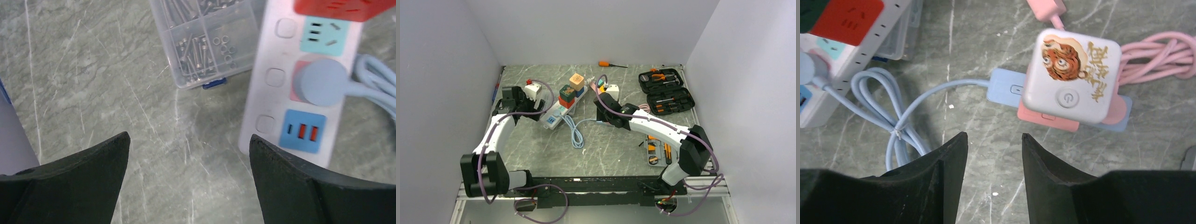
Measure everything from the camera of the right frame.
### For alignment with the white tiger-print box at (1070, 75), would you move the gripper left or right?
right

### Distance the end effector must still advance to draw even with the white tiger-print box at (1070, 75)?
21 millimeters

